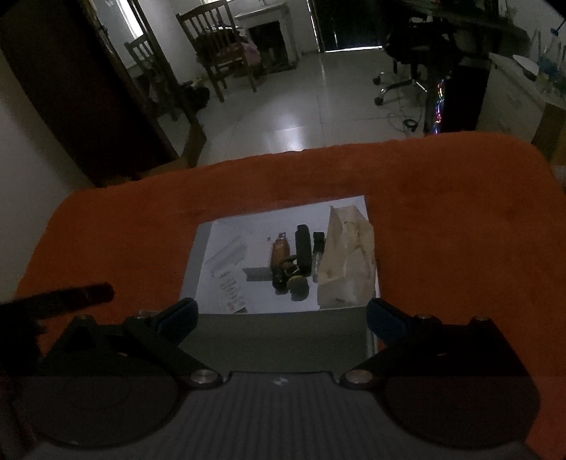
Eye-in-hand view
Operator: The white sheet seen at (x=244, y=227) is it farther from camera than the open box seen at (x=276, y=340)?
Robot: yes
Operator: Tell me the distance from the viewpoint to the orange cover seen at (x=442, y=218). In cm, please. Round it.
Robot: roughly 47 cm
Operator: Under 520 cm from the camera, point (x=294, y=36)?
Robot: yes
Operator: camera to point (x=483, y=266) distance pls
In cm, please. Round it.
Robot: roughly 39 cm
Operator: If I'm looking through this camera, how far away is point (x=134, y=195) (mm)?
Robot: roughly 757 mm
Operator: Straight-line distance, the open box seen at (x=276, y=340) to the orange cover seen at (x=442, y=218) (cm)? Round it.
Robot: roughly 40 cm
